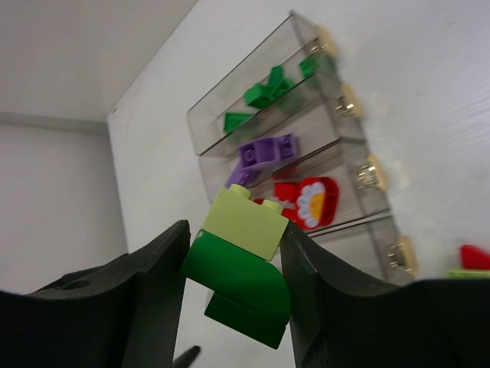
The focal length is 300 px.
What would you say the width of the lime brick at [254, 226] is, in cm? 1.9 centimetres
Sanity check: how long is the green brick at [227, 312] really, in cm? 2.9 centimetres
The lime brick at [254, 226], length end to end, in cm? 3.1 centimetres
Tell me how far into the scene the green brick at [227, 312] sits, measured from the camera. Measure in cm. 11.1 centimetres
